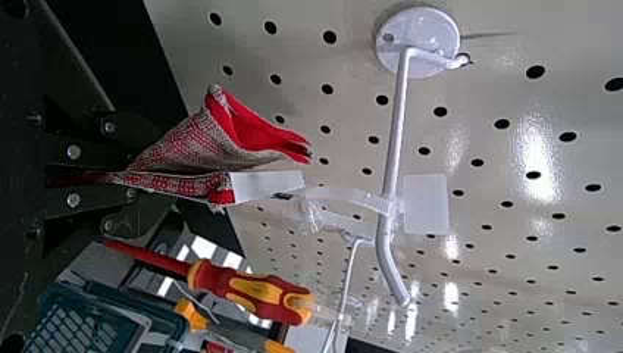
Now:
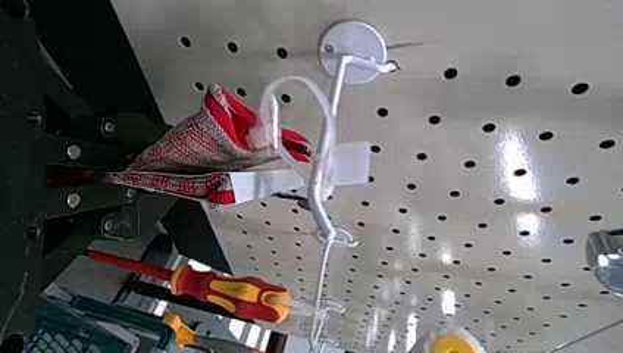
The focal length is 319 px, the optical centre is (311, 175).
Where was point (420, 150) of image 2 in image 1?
[477, 156]
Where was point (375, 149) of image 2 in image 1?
[424, 151]
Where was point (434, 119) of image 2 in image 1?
[501, 123]
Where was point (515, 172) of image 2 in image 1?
[586, 187]
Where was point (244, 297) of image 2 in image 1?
[265, 299]
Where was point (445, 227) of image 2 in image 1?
[489, 236]
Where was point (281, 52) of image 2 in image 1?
[329, 36]
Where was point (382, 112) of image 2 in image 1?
[440, 111]
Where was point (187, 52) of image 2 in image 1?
[216, 31]
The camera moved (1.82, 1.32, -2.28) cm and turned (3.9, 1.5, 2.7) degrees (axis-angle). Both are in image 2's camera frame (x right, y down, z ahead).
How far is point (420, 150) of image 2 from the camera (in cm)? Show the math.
Match in image 1: (477, 156)
Lens distortion: small
Corrected for the turn = (477, 156) rotated by (-3.9, -1.5, -2.7) degrees = (466, 170)
Parallax in x = 466 − 420 = 46 px
Pixels from centre = 466 − 311 = 155 px
Depth = (focal length × move right − pixels from centre × move ahead) / parallax = (319 × 1.82 − 155 × (-2.28)) / 46 = (580.58 − (-353.4)) / 46 = 933.98 / 46 = 20.3 cm
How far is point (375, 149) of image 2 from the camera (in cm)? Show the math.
Match in image 1: (424, 151)
Lens distortion: small
Corrected for the turn = (424, 151) rotated by (-3.9, -1.5, -2.7) degrees = (414, 168)
Parallax in x = 414 − 375 = 39 px
Pixels from centre = 414 − 311 = 103 px
Depth = (focal length × move right − pixels from centre × move ahead) / parallax = (319 × 1.82 − 103 × (-2.28)) / 39 = (580.58 − (-234.84)) / 39 = 815.42 / 39 = 20.9 cm
